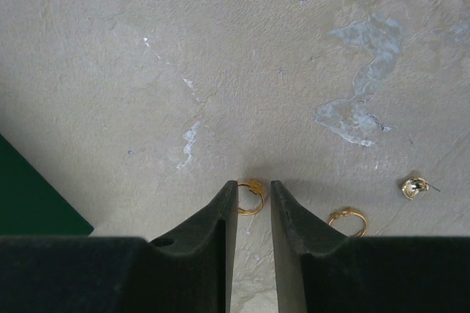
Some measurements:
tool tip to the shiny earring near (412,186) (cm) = 8.2
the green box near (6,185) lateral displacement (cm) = left by 13.2
